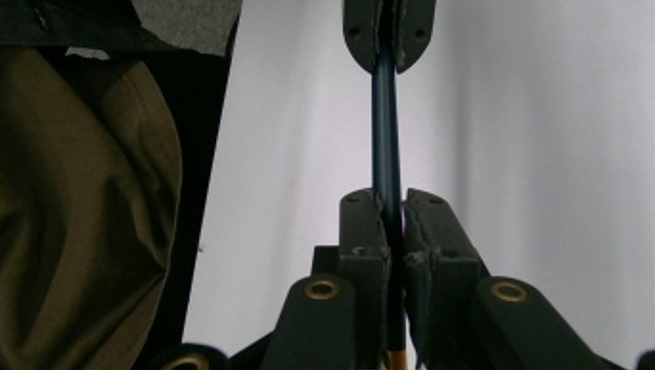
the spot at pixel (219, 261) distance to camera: 217 mm
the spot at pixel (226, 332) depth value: 205 mm
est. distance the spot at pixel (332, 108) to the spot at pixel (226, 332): 131 mm
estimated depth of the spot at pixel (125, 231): 317 mm
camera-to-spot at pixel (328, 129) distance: 234 mm
